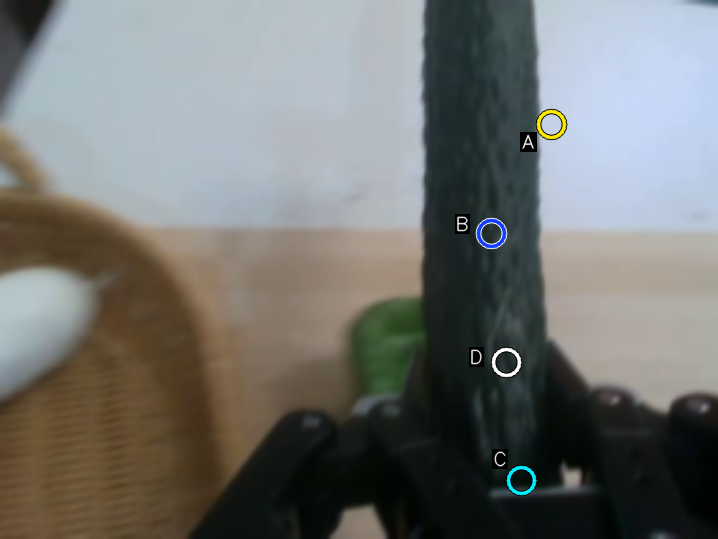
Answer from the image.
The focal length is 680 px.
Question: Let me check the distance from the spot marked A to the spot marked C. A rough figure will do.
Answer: 39cm

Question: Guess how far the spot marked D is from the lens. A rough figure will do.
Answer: 14cm

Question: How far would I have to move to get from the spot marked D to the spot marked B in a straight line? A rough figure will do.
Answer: 3cm

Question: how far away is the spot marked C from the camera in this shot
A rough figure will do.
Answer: 14cm

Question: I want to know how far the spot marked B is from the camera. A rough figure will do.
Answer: 15cm

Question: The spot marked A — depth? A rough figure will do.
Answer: 48cm

